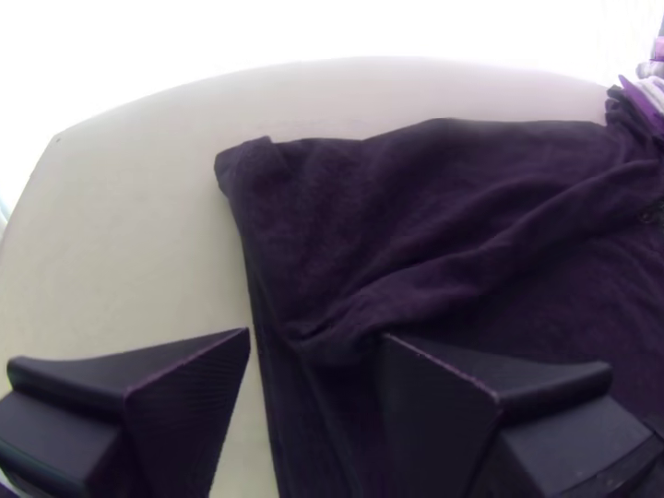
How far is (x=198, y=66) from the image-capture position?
375 mm

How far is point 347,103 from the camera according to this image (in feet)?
0.86

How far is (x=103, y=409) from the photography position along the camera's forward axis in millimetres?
36

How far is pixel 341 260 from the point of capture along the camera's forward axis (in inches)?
5.93

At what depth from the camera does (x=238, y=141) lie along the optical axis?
0.23 meters

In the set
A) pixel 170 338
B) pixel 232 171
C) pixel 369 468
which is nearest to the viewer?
pixel 369 468

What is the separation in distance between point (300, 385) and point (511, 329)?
106mm

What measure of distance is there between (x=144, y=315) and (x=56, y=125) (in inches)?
18.39

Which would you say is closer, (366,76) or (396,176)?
(396,176)

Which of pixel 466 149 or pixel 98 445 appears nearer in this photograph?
pixel 98 445

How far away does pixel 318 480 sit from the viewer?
106 millimetres

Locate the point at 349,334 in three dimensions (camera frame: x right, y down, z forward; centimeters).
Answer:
(0.7, 3.3, 12.0)

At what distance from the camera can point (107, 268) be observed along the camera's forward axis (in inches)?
6.53

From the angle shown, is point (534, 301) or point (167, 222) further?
point (167, 222)

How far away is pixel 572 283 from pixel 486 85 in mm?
263

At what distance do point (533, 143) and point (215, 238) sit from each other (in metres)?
0.26

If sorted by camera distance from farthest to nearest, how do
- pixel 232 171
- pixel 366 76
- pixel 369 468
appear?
pixel 366 76, pixel 232 171, pixel 369 468

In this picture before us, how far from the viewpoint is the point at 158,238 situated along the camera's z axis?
179 millimetres

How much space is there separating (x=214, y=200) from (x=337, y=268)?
0.10 metres

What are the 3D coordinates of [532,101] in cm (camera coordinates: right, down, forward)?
(24.3, -17.5, 29.6)

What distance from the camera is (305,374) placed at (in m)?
0.13

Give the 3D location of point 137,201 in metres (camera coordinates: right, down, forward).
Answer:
(-0.140, -0.035, 0.198)

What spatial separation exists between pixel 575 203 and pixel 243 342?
0.21 m
